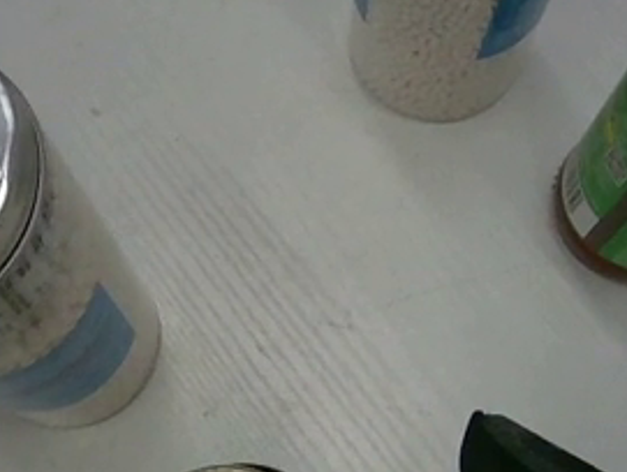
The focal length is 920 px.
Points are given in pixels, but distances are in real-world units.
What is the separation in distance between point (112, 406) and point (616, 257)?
0.16 m

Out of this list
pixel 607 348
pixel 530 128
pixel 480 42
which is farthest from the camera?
pixel 530 128

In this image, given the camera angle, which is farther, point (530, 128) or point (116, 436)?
point (530, 128)

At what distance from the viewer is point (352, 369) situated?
28.6 centimetres

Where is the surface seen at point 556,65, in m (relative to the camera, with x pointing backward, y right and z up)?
(-0.321, 0.081, 0.056)

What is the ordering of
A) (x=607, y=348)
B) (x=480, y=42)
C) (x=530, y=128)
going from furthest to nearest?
(x=530, y=128), (x=607, y=348), (x=480, y=42)

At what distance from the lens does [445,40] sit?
0.27 meters

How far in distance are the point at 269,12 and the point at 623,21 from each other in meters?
0.12

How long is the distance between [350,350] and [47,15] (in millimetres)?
162

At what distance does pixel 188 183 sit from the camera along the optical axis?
0.30 metres

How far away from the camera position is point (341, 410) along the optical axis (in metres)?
0.28

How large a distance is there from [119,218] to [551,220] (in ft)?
0.46

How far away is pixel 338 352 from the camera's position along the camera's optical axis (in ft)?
0.94

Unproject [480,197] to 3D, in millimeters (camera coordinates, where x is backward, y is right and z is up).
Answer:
(-305, 53, 12)

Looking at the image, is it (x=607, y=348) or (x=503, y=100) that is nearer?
(x=607, y=348)

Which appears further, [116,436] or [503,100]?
[503,100]

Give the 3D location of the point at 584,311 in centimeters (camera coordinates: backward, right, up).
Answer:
(-29.3, 8.4, -2.4)

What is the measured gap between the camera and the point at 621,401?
11.19 inches

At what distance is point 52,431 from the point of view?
27.7 centimetres

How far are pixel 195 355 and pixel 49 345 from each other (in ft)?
0.32

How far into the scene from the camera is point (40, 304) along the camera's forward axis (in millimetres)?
176

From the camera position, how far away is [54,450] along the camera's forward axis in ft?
0.90

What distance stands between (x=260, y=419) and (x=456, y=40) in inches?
4.94
